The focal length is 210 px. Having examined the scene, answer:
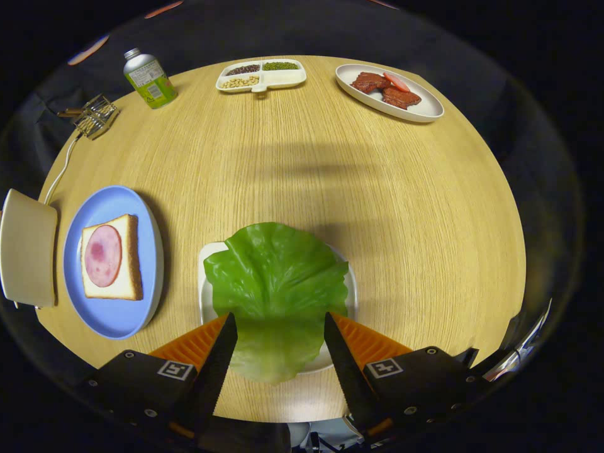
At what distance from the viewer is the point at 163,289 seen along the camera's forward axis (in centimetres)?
17.5

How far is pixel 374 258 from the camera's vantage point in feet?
0.62

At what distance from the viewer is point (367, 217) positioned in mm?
201

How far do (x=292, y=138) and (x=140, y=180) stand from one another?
8.49 inches

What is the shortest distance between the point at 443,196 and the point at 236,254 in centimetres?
24.2

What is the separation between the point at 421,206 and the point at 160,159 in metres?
0.34

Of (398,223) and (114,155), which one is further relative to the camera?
(114,155)

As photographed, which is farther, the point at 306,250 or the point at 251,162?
the point at 251,162

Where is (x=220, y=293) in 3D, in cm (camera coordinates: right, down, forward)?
(-6.5, 6.2, 15.0)

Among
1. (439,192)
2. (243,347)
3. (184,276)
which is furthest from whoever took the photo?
(439,192)

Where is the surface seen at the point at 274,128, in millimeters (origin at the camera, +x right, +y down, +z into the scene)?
(-31, -143, 231)

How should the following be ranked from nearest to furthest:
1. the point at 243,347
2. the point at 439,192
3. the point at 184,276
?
the point at 243,347 < the point at 184,276 < the point at 439,192

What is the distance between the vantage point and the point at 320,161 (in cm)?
21.7

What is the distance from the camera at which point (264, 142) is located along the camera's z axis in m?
0.23

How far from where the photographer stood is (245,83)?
0.25 m

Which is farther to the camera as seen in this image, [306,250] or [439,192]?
[439,192]

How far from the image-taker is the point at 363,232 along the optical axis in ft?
0.65

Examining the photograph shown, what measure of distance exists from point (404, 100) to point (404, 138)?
98 mm

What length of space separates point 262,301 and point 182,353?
76 mm

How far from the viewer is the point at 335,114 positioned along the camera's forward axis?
238mm

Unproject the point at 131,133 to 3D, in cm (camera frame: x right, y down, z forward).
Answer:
(-30.9, -20.9, 24.5)

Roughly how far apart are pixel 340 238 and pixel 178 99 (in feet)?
1.31

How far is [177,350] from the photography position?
7.5 cm
